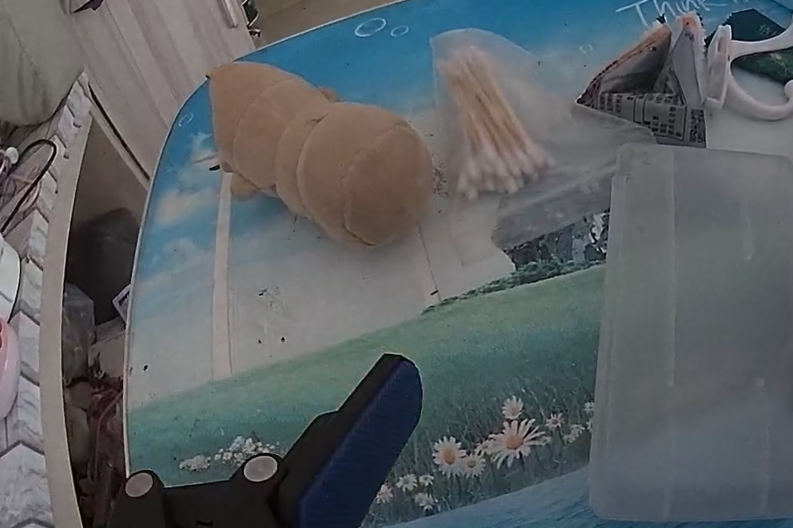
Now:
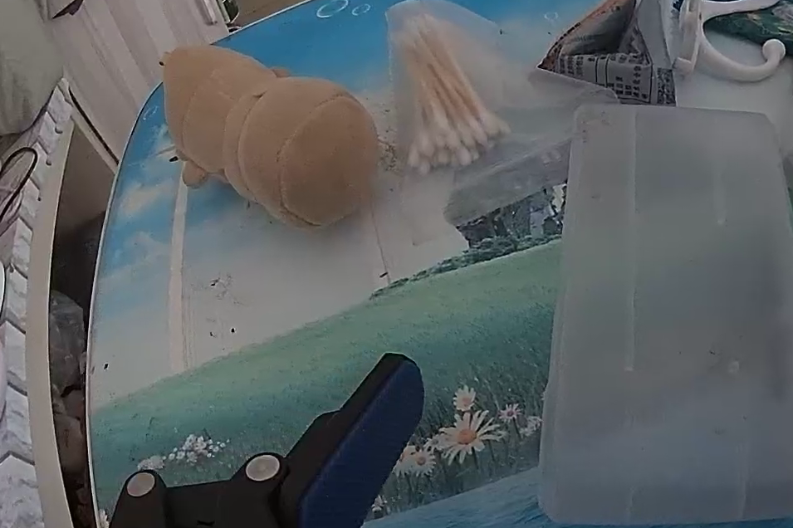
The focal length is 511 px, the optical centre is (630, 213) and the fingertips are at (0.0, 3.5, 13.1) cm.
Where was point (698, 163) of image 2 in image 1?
[728, 200]
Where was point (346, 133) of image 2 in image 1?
[403, 160]
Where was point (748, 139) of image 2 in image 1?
[772, 180]
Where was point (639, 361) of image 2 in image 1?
[678, 377]
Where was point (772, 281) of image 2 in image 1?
[792, 307]
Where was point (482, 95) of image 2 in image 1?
[528, 128]
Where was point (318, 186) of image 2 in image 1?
[379, 211]
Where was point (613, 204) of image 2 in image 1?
[653, 236]
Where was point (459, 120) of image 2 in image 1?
[506, 151]
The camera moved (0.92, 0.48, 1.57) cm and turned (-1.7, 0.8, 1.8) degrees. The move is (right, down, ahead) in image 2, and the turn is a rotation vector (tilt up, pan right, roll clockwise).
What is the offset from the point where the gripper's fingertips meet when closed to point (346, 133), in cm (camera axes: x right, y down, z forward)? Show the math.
Same point in image 1: (403, 160)
Lens distortion: too large to triangulate
Depth ≈ 12.6 cm
Right of the camera ≈ -7.9 cm
Down from the camera ≈ -2.2 cm
From the fingertips = (right, down, depth) − fingertips = (-7.9, -2.2, 12.6) − (0.0, 3.5, 13.1) = (-7.9, -5.7, -0.5) cm
Between the fingers? no
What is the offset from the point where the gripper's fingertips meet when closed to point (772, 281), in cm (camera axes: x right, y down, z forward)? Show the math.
Same point in image 1: (792, 307)
Lens distortion: too large to triangulate
Depth ≈ 11.3 cm
Right of the camera = (x − centre x) × depth / focal length = (772 − 630) × 11.3 / 511 = 3.1 cm
Down from the camera = (y − centre y) × depth / focal length = (281 − 213) × 11.3 / 511 = 1.5 cm
From the fingertips = (right, down, depth) − fingertips = (3.1, 1.5, 11.3) − (0.0, 3.5, 13.1) = (3.1, -2.0, -1.8) cm
Between the fingers? no
